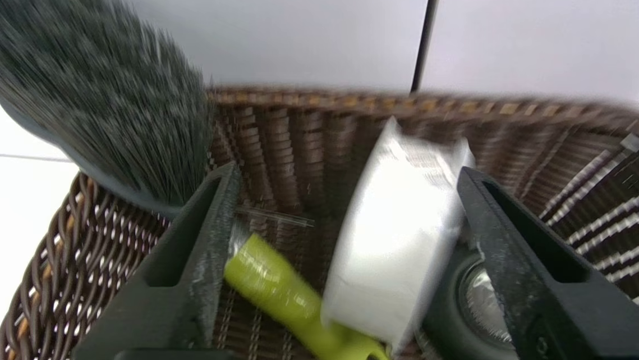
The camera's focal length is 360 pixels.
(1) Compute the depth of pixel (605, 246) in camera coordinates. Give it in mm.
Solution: about 192 mm
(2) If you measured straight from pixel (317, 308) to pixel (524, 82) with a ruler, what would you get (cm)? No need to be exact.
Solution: about 16 cm
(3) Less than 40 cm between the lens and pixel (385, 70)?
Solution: yes
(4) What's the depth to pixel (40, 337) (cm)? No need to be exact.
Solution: about 15 cm
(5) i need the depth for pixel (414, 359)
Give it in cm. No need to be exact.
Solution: about 21 cm
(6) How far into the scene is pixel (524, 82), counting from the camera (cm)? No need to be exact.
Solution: about 18 cm
